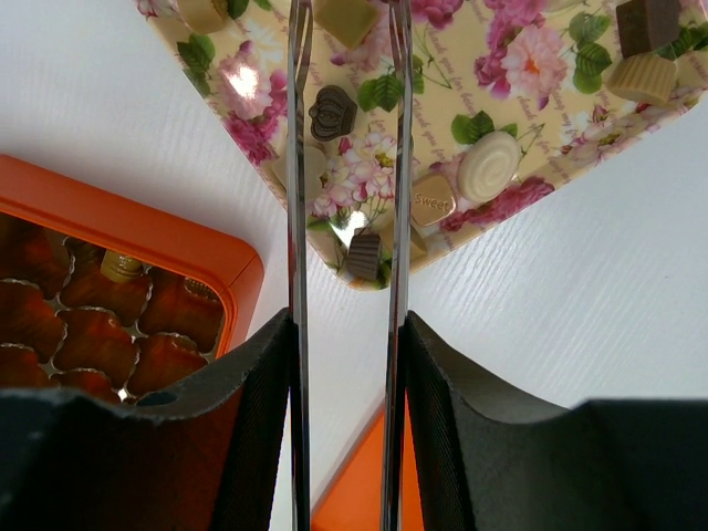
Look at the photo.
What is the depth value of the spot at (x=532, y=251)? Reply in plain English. The spot at (x=532, y=251) has a depth from the camera of 0.246 meters.
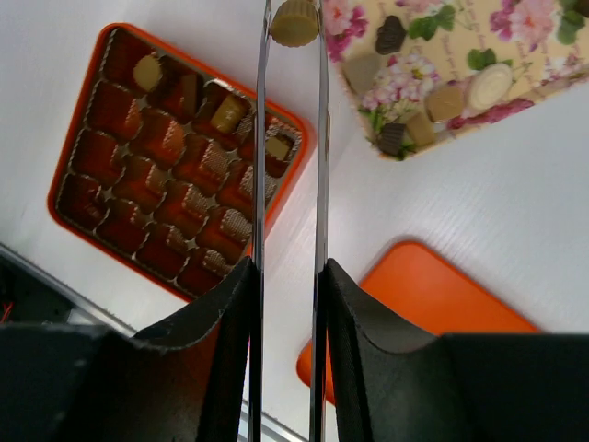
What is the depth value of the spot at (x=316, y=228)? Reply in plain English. The spot at (x=316, y=228) has a depth from the camera of 0.332 meters.
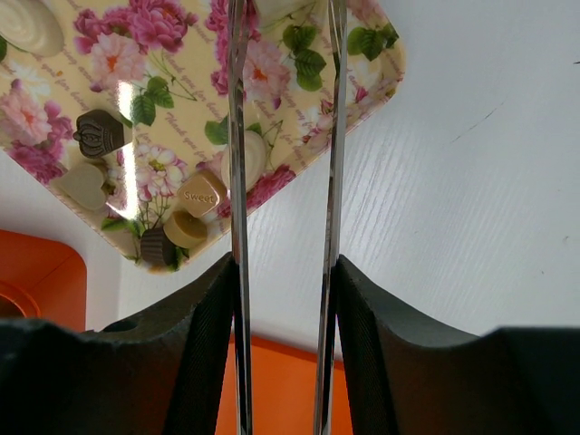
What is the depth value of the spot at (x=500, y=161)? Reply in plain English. The spot at (x=500, y=161) has a depth from the camera of 0.224 meters.
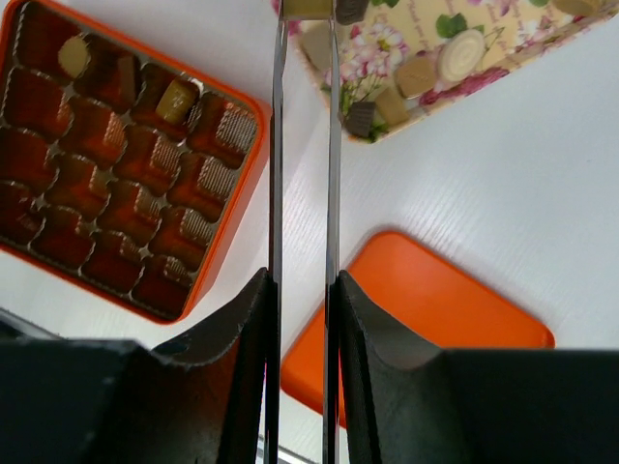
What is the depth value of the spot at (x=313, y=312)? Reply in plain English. The spot at (x=313, y=312) has a depth from the camera of 0.337 meters.
